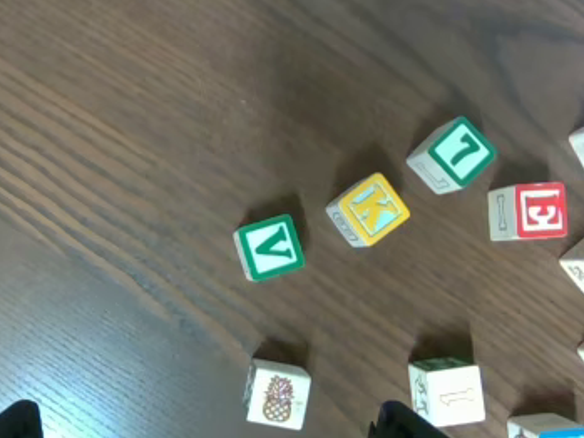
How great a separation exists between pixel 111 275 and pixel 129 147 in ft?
0.251

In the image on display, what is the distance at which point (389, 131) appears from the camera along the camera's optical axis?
1.137ft

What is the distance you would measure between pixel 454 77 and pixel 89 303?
0.261 meters

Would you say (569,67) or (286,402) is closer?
(286,402)

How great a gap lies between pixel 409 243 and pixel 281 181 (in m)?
0.085

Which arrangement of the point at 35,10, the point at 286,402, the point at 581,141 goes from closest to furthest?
the point at 286,402, the point at 35,10, the point at 581,141

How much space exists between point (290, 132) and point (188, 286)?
111 mm

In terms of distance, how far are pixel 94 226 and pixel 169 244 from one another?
0.046 metres

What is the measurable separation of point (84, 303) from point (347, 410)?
0.553 ft

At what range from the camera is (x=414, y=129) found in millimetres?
350

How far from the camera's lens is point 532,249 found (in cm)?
35.7

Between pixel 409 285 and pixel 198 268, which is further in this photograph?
pixel 409 285

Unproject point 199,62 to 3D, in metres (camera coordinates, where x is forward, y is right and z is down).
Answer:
(0.328, -0.056, -0.095)

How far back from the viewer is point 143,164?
0.317 m

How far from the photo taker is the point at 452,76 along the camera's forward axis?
35.7 cm

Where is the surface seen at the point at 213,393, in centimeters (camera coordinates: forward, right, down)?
(31.4, -4.7, 10.3)

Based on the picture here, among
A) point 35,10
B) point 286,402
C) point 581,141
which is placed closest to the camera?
point 286,402

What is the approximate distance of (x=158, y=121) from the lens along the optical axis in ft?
1.052

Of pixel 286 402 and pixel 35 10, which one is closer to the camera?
pixel 286 402

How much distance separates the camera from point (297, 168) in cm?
33.4

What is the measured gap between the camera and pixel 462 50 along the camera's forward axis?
14.15 inches

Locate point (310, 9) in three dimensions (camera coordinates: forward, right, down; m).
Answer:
(0.344, 0.010, -0.128)

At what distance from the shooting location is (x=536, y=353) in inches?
13.88
